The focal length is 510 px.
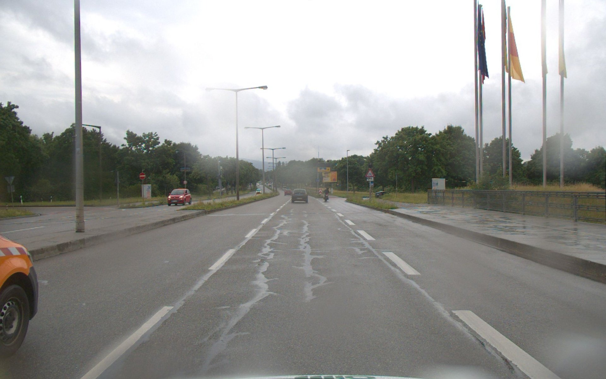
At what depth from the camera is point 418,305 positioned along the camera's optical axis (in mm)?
6742

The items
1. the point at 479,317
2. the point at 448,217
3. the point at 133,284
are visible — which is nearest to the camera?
the point at 479,317

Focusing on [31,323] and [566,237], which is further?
[566,237]

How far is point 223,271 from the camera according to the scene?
9045 mm

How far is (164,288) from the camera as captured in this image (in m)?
7.51

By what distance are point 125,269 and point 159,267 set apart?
1.99 feet

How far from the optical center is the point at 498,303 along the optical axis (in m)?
6.88

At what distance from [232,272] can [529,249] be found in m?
7.28

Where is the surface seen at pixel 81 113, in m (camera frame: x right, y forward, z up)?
(-5.98, 13.46, 1.83)

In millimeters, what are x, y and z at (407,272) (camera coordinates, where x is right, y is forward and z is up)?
(1841, 9418, -1512)

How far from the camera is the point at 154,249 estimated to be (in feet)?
39.2

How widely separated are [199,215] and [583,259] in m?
18.5

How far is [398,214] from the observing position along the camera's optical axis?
94.5 ft

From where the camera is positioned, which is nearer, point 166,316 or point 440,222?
point 166,316

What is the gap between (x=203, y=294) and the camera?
7.30 meters

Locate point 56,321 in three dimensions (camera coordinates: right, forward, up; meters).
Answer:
(-2.80, 5.69, -1.44)

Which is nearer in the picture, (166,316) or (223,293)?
(166,316)

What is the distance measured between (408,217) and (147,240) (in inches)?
612

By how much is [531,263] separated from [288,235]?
7.52m

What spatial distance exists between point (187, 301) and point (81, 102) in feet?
29.2

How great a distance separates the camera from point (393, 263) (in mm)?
10381

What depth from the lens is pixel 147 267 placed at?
945 cm

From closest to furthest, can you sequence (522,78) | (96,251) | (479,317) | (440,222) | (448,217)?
1. (479,317)
2. (96,251)
3. (440,222)
4. (448,217)
5. (522,78)
